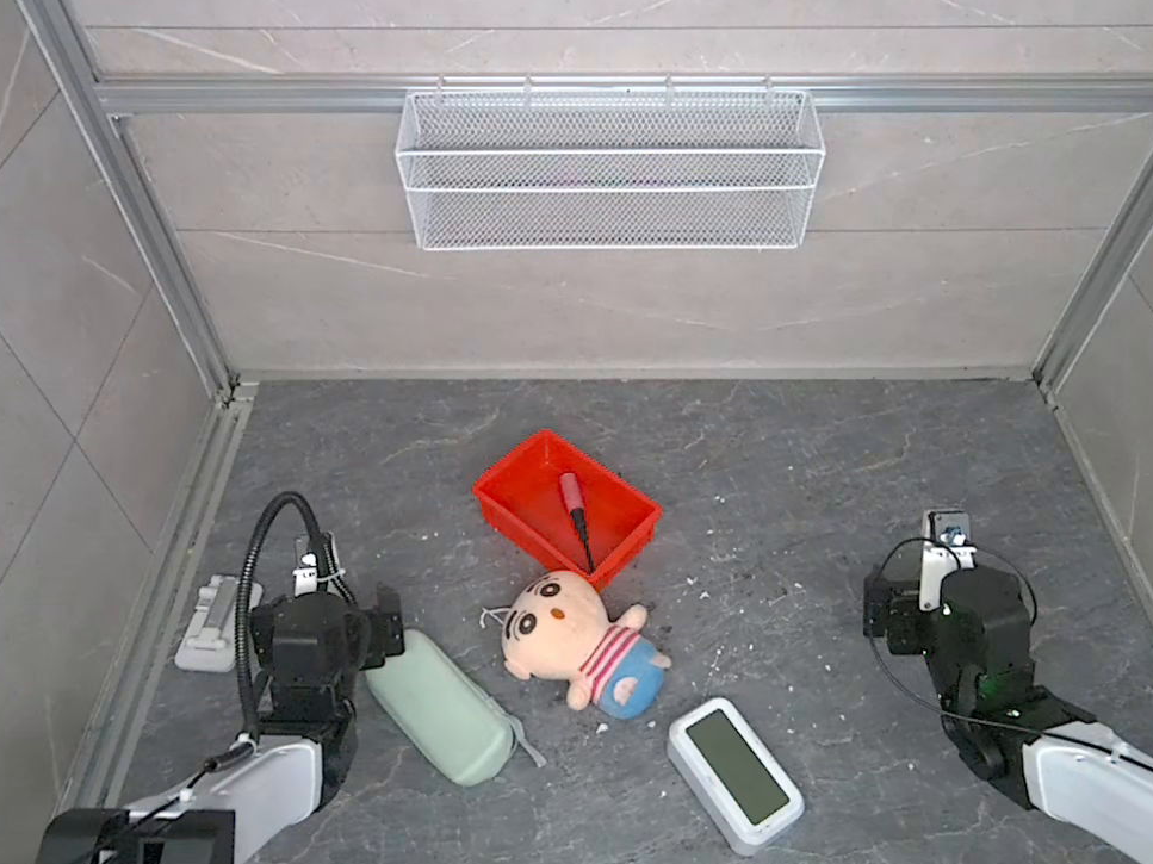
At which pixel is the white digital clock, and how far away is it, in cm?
(752, 800), 81.7 cm
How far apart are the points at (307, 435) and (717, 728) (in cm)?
67.1
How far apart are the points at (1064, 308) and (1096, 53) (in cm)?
35.7
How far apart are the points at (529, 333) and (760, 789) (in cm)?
68.0
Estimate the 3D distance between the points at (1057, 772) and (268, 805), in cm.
53.6
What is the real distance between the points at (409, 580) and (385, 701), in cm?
16.5
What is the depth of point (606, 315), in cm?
119.9
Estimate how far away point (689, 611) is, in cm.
99.5
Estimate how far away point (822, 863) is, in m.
0.826
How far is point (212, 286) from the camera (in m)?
1.156
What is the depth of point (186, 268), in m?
1.126
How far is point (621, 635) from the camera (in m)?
0.905
